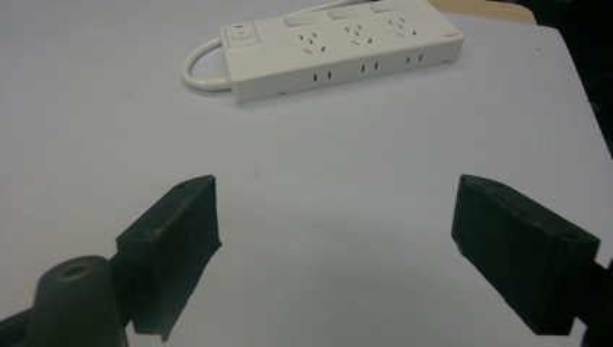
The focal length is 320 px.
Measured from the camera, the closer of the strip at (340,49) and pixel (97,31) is the strip at (340,49).
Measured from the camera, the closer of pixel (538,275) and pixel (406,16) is pixel (538,275).
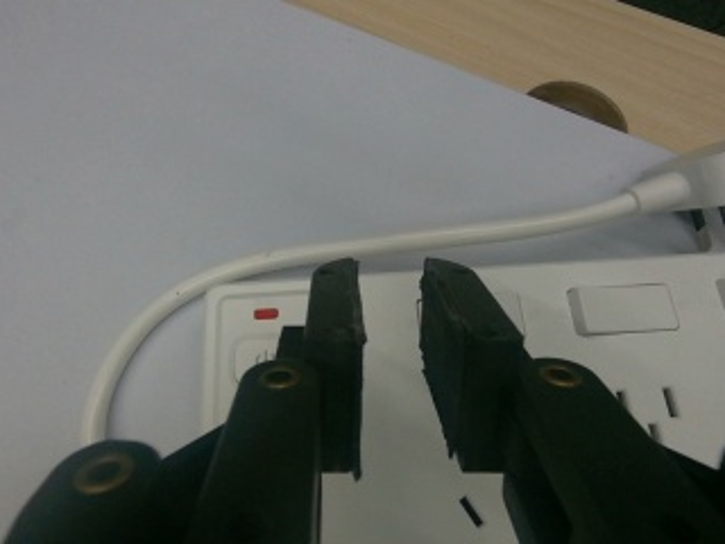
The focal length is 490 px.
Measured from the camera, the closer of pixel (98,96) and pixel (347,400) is pixel (347,400).
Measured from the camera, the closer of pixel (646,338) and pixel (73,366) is pixel (646,338).
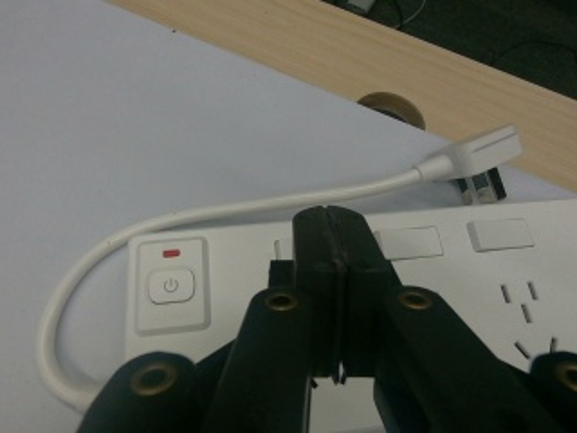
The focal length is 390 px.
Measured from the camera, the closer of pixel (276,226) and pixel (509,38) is pixel (276,226).
